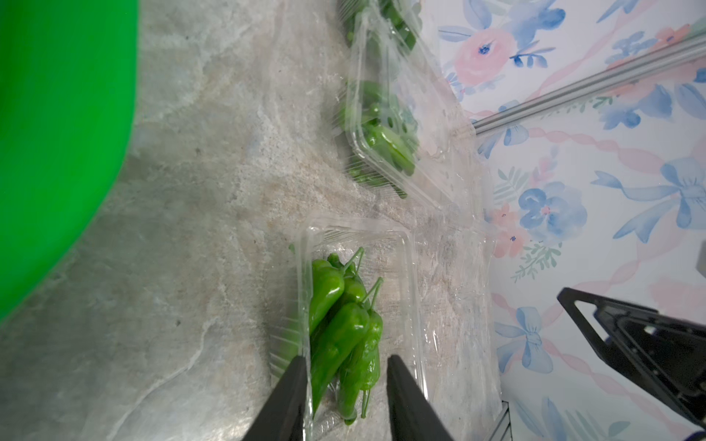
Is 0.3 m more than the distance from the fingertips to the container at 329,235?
yes

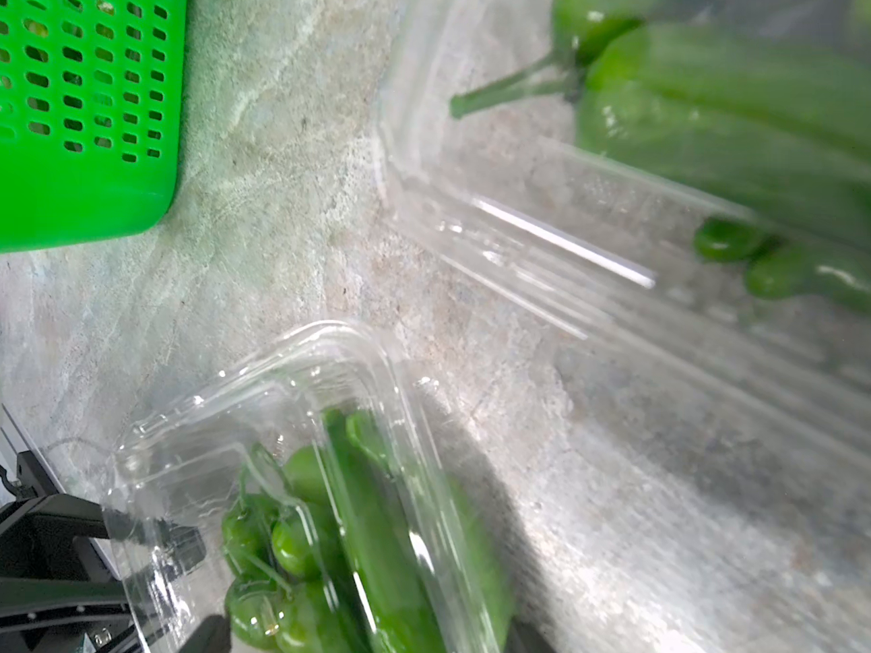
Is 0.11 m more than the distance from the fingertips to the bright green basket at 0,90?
no

